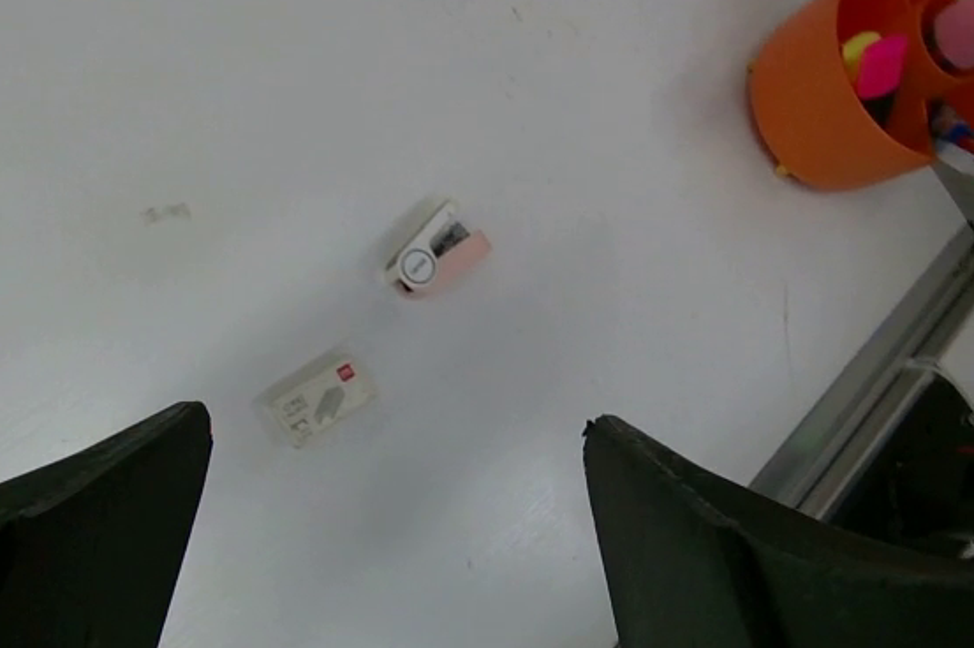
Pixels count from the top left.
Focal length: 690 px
true width of the pink cap at pixel (881, 66)	0.03 metres
the pink cap at pixel (881, 66) observed depth	0.43 metres
